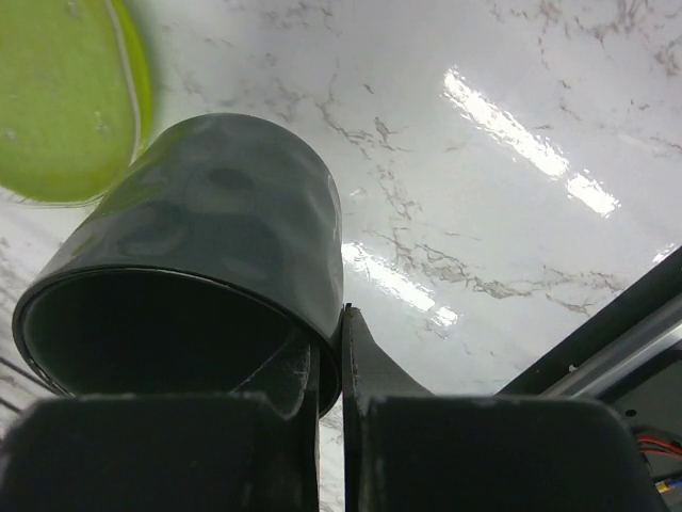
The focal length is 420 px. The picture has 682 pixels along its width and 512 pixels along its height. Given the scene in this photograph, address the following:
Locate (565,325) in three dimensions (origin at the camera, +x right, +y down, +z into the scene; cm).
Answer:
(14.2, 4.3, 26.0)

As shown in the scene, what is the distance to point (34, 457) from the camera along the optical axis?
32 millimetres

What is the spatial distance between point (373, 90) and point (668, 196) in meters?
0.166

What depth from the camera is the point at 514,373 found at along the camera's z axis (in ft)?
0.920

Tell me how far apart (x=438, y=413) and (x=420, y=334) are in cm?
25.2

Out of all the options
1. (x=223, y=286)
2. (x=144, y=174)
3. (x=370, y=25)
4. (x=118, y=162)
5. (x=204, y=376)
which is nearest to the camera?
(x=223, y=286)

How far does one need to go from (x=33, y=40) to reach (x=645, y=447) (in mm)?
452

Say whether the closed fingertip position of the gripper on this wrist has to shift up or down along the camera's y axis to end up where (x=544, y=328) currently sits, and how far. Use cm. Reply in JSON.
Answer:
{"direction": "down", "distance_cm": 2.4}

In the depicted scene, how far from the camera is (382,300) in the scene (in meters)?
0.272

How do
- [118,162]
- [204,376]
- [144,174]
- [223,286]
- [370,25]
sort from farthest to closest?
1. [118,162]
2. [370,25]
3. [204,376]
4. [144,174]
5. [223,286]

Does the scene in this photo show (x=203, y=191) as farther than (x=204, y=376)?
No

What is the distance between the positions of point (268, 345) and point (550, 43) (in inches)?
7.52

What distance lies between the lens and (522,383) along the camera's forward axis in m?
0.287

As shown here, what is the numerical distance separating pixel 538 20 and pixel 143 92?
202 mm

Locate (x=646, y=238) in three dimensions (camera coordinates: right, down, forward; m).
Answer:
(0.171, -0.010, 0.229)

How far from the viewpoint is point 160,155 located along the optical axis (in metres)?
0.128

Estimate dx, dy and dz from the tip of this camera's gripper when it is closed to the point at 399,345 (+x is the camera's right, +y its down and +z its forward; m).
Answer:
(0.043, 0.039, 0.136)

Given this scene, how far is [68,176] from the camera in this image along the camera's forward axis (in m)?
0.255

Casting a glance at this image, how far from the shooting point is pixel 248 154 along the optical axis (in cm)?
12.9

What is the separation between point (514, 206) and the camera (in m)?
0.233

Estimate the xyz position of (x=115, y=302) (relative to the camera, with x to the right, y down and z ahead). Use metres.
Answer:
(-0.078, 0.016, 0.144)

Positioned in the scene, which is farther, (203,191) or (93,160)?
(93,160)

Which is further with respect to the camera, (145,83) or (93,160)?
(93,160)

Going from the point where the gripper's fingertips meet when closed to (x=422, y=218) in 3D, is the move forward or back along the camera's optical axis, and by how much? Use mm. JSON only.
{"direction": "forward", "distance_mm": 95}

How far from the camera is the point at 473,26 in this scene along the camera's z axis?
199 mm

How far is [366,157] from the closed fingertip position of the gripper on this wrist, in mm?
116
